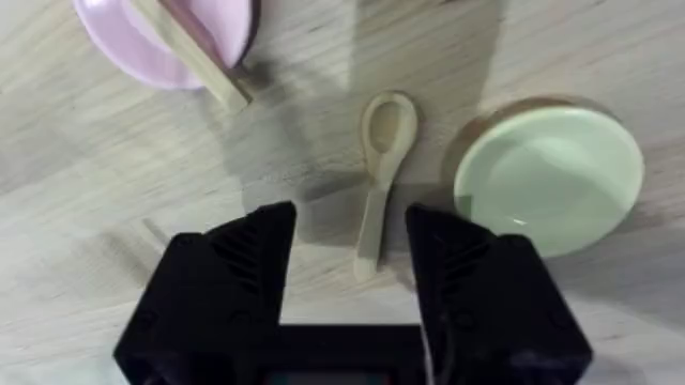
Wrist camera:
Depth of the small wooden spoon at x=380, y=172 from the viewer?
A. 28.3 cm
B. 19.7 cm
B. 19.7 cm
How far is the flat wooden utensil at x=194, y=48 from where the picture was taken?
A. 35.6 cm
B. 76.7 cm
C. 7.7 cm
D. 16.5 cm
D. 16.5 cm
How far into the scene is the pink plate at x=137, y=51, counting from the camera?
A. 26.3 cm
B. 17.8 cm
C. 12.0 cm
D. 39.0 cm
B. 17.8 cm
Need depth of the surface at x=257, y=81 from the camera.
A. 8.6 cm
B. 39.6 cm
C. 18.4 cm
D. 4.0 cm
C. 18.4 cm
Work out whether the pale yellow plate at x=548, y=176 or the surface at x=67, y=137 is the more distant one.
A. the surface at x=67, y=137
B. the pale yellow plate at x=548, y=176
A. the surface at x=67, y=137
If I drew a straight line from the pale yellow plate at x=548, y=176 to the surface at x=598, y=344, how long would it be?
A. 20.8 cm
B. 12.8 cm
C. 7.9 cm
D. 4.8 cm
B. 12.8 cm
